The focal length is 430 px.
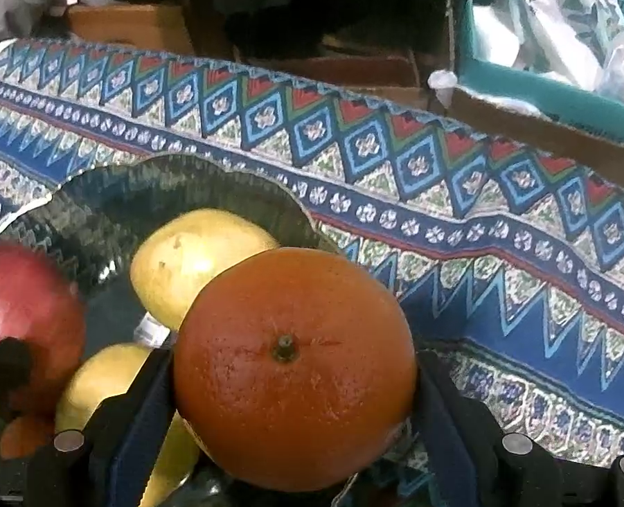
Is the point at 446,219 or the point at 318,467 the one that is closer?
the point at 318,467

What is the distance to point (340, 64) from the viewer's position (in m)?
0.640

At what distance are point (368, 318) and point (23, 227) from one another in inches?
9.05

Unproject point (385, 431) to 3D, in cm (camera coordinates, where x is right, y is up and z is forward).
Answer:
(1.8, -4.3, 9.6)

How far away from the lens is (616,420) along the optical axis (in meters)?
0.173

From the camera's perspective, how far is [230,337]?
9.3 cm

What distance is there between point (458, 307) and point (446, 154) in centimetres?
10.2

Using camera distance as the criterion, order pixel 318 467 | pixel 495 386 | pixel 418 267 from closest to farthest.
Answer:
pixel 318 467 < pixel 495 386 < pixel 418 267

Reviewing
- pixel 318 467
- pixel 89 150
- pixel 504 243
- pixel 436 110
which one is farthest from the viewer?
pixel 436 110

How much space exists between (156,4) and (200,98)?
52.6 cm

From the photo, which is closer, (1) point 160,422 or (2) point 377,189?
(1) point 160,422

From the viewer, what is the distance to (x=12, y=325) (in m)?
0.134

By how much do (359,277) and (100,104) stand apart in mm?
301

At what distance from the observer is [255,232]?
19.4 centimetres

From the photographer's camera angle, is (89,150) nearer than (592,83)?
Yes

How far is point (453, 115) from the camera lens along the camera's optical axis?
393mm

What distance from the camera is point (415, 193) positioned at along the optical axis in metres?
0.246

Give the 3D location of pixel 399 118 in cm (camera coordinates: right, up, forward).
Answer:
(5.7, 8.6, 26.1)

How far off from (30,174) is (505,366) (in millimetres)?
358

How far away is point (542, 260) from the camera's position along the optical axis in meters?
0.196

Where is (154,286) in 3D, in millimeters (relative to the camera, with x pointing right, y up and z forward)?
(-71, -15, 183)

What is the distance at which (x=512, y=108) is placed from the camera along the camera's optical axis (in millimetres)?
343

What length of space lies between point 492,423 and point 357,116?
8.80 inches
